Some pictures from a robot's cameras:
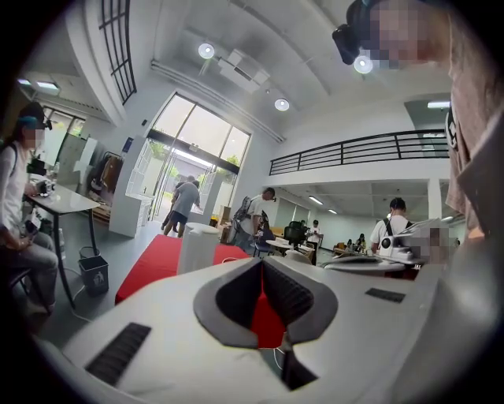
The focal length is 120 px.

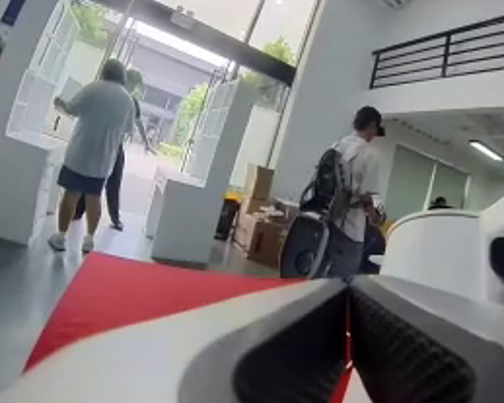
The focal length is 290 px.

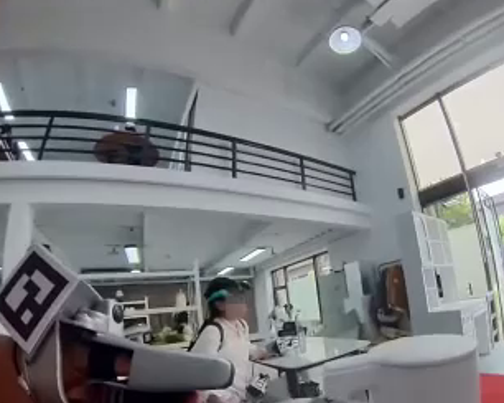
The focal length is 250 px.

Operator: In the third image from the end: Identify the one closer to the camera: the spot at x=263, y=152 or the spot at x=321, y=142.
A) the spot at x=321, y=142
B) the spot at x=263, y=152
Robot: A
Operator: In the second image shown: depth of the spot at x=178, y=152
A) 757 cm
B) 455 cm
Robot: B
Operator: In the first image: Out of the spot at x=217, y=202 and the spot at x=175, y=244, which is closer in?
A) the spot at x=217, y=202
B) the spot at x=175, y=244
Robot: B
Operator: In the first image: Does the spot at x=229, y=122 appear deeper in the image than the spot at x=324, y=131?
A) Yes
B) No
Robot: A
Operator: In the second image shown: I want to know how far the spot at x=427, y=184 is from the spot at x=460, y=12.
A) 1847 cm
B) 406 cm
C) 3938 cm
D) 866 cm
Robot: B
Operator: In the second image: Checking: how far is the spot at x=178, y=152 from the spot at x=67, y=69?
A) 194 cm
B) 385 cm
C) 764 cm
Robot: A
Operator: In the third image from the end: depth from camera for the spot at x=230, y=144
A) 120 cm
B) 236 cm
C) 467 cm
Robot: C
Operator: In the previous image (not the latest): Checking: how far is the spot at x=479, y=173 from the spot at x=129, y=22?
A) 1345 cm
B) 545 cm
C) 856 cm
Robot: C
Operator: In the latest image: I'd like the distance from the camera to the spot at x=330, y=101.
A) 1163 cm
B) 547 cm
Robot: B
